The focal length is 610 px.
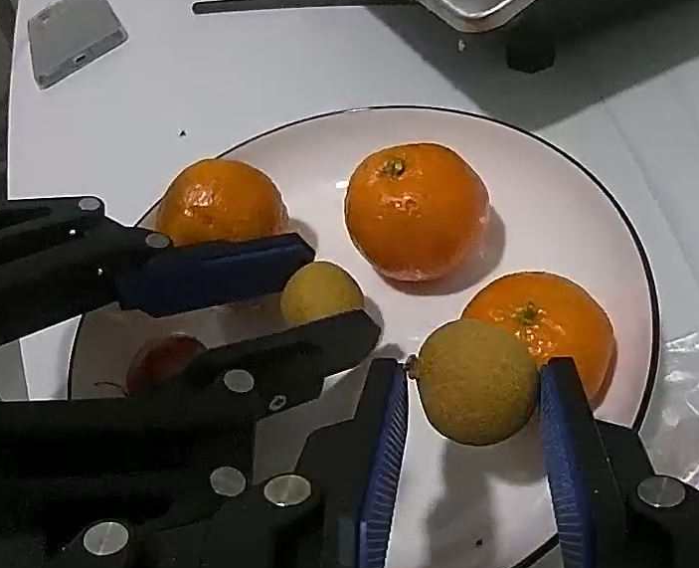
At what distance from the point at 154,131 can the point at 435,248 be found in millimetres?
202

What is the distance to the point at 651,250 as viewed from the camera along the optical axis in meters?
0.192

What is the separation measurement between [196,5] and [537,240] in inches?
12.84

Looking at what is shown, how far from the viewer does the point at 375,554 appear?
8.3 centimetres

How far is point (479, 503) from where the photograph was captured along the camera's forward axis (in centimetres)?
14.9

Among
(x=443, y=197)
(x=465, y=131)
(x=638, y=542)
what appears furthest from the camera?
(x=465, y=131)

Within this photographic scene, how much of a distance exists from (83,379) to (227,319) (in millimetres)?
54

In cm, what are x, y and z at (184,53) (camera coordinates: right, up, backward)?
(-11.0, 14.2, -36.3)

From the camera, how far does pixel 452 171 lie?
0.176 metres

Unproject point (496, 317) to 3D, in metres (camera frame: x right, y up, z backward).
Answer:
(0.036, -0.008, -0.146)

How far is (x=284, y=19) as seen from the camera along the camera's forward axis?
14.18 inches

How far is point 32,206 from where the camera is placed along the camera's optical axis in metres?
0.165

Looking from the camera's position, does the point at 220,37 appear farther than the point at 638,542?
Yes

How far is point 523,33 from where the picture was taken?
0.247m

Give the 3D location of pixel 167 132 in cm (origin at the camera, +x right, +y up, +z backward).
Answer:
(-9.8, 7.6, -30.8)

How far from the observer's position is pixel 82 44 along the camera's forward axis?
404 millimetres

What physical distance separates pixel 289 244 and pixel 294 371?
4.9cm

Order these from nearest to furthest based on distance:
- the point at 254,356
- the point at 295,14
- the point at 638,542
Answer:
1. the point at 638,542
2. the point at 254,356
3. the point at 295,14

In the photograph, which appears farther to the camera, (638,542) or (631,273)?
(631,273)

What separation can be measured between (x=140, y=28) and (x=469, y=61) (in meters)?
0.265

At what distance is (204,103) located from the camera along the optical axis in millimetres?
316

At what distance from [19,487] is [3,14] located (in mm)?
1117

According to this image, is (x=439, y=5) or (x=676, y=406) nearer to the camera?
(x=676, y=406)
